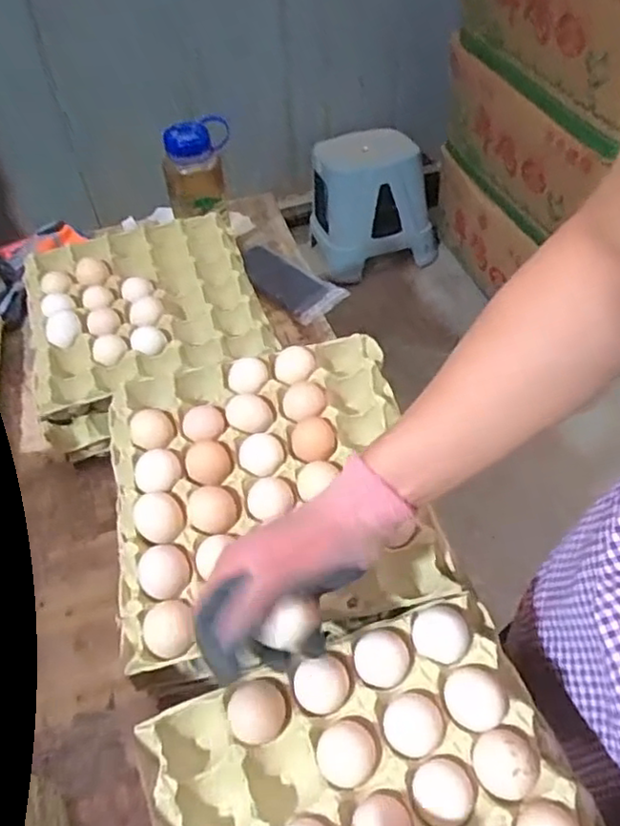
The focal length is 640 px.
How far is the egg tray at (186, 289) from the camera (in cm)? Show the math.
Opposite edges: (31, 342), (246, 273)
Real size ~ 28.6 cm
Apparent size = sqrt((246 - 31)**2 + (342 - 273)**2) = 226 px
Depth = focal length * real size / apparent size = 640 * 28.6 / 226 = 81.0 cm
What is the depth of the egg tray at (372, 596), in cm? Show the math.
Opposite edges: (118, 625), (450, 554)
Real size ~ 32.0 cm
Apparent size = sqrt((450 - 118)**2 + (625 - 554)**2) = 340 px
Depth = focal length * real size / apparent size = 640 * 32.0 / 340 = 60.2 cm
